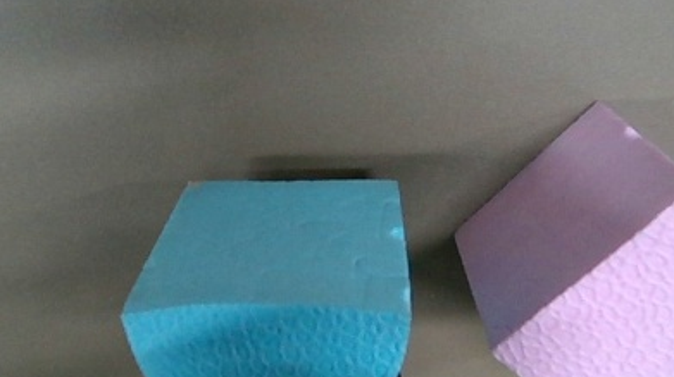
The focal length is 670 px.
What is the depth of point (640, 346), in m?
0.150
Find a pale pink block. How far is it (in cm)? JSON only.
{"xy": [659, 339], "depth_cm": 14.9}
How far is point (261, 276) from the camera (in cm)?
13.6
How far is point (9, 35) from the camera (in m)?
0.190
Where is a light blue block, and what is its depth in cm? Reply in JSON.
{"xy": [266, 314], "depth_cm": 12.8}
